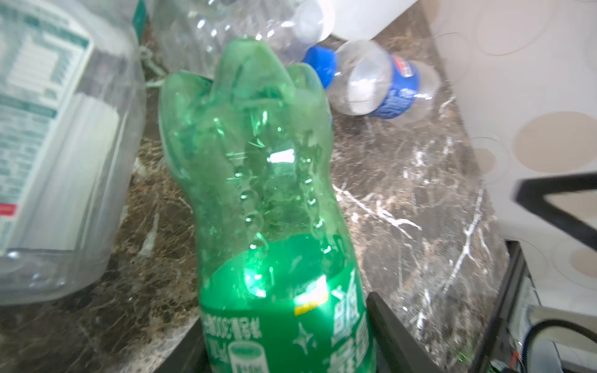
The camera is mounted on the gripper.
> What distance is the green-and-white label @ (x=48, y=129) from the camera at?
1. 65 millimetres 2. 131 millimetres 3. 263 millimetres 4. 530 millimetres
1.
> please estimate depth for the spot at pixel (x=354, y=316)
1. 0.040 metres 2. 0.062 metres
2.
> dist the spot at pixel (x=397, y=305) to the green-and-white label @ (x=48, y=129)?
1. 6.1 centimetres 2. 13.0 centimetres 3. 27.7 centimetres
3.
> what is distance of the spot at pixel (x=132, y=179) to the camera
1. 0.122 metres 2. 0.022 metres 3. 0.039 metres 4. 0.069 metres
1.
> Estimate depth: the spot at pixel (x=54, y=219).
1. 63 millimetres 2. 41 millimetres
1.
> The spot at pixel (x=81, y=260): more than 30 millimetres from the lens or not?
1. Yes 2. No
1.
